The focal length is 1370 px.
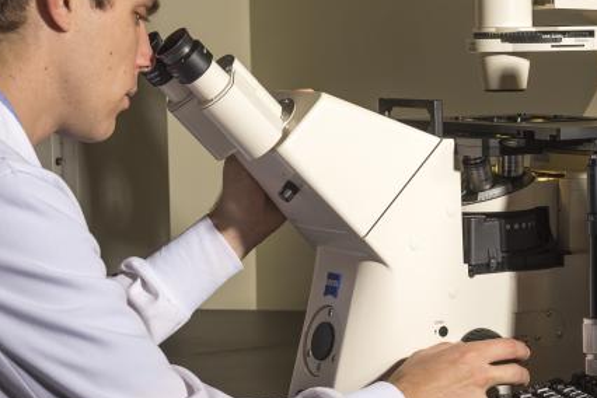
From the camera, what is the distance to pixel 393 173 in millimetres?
1583

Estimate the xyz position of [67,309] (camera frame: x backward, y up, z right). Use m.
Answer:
(-1.20, -0.09, -0.20)

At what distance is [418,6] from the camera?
284 cm

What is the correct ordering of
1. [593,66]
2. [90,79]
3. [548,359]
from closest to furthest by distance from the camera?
[90,79]
[548,359]
[593,66]

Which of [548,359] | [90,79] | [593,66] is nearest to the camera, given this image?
[90,79]

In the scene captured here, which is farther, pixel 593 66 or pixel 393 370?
pixel 593 66

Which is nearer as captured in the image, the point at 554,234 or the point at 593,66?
the point at 554,234

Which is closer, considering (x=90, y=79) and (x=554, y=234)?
(x=90, y=79)

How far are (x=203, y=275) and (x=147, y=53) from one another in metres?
0.38

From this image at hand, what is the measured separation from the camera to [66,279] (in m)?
1.21

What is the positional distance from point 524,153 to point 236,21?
1.67 m

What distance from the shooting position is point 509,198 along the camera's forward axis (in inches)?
65.9

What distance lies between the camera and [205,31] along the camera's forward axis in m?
3.22

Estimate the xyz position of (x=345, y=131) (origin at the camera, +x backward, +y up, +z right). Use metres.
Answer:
(-1.55, 0.08, 0.05)

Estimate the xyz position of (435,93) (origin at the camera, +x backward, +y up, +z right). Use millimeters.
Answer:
(-2827, 219, 283)

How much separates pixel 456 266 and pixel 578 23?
865mm

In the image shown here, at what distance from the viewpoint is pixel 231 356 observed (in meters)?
2.06

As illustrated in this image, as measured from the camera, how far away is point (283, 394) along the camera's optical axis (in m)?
1.77

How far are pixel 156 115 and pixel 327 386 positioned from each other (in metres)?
1.29

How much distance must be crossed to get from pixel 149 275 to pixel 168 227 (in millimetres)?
1087

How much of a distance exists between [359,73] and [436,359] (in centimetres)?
156

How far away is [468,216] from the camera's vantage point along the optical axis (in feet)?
5.39

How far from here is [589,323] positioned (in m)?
1.63
